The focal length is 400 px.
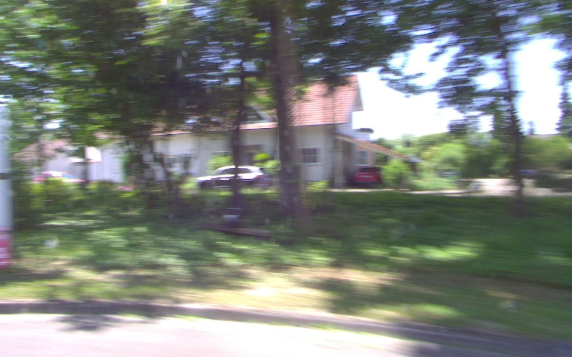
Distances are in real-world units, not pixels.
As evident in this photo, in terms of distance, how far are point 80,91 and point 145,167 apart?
11.9 feet

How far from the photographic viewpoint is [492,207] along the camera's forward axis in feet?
37.2

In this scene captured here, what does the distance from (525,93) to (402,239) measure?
14.9 ft

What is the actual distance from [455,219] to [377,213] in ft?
6.51

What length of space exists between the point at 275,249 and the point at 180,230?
128 inches

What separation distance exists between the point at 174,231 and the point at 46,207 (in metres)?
8.99

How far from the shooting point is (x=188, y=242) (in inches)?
288

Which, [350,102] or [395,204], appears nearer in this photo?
[395,204]

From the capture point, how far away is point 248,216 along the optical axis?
10.2 meters

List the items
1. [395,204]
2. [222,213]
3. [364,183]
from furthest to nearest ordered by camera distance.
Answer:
[364,183], [395,204], [222,213]

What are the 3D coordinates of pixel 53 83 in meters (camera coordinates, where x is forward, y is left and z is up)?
(9.45, 5.71, 2.23)

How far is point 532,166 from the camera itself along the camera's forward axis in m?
8.77

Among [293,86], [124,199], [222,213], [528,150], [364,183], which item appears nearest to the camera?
[293,86]

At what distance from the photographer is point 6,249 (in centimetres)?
595

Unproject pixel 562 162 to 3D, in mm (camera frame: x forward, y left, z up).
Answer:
(32730, -21113, 1159)

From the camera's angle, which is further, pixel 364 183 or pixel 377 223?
pixel 364 183

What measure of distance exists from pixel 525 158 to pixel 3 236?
9815 mm

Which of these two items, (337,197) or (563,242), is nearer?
(563,242)

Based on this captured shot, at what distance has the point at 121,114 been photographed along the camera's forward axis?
13135 mm

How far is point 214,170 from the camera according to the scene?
89.9ft

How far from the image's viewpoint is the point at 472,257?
6.03m

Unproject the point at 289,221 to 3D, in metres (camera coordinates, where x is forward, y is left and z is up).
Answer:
(8.69, -0.05, -0.90)

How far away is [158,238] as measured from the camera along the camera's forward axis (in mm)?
7398
